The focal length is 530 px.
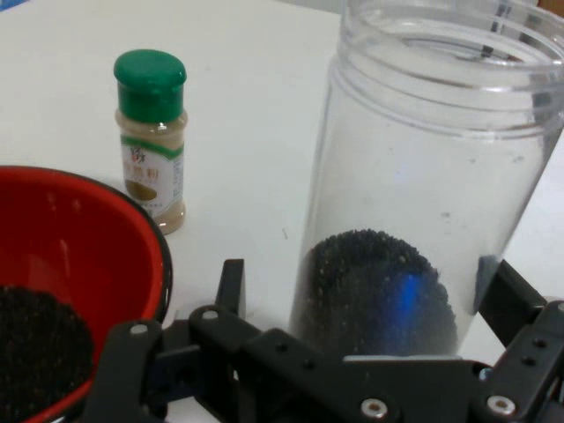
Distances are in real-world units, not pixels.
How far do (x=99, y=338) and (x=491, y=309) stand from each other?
0.583ft

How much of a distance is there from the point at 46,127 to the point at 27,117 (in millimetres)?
21

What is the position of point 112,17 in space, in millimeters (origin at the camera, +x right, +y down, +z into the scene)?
(-192, -219, 607)

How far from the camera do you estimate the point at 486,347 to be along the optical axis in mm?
296

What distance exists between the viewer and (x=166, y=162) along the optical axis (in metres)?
0.299

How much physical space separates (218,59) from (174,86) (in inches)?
11.65

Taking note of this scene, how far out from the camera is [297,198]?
1.258 feet

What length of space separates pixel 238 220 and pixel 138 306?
0.132 m

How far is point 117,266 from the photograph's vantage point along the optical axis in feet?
0.845

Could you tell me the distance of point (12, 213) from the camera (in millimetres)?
269

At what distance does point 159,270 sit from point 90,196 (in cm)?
6.5

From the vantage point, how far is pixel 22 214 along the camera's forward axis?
0.269 metres

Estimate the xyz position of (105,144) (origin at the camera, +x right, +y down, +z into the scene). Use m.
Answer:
(-0.133, -0.050, 0.404)

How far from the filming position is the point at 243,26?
25.39 inches

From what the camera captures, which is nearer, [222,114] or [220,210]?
[220,210]

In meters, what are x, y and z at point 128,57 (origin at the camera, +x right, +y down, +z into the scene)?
(-0.080, -0.080, 0.280)

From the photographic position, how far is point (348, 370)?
0.103 m

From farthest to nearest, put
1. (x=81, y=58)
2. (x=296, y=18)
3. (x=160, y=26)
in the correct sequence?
(x=296, y=18) > (x=160, y=26) > (x=81, y=58)

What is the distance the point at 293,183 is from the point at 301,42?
293 millimetres

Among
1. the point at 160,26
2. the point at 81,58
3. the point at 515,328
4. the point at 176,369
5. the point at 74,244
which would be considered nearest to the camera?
the point at 176,369

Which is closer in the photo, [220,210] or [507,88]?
[507,88]

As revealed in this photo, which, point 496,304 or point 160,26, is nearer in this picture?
point 496,304

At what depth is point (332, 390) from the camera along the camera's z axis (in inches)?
3.82
